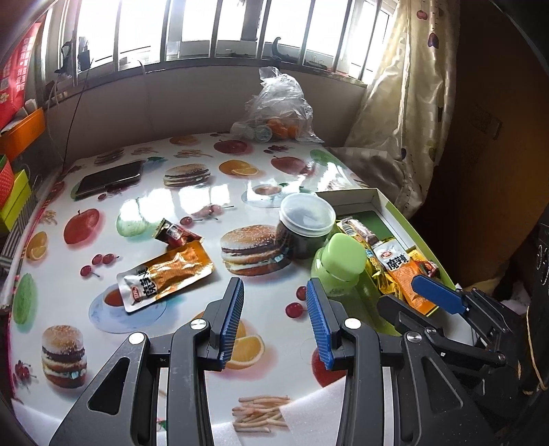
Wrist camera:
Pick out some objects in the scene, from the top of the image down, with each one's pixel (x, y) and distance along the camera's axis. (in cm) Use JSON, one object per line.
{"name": "clear plastic bag", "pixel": [281, 111], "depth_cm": 46.2}
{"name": "black smartphone", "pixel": [118, 176], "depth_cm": 33.2}
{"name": "green cardboard box", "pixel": [388, 221], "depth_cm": 34.9}
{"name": "small dark red packet", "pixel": [175, 235], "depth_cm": 25.2}
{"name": "orange snack packet", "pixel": [397, 263], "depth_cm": 25.5}
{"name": "green plastic bottle", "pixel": [339, 266], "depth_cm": 19.9}
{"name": "orange snack packet", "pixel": [150, 281], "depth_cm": 21.0}

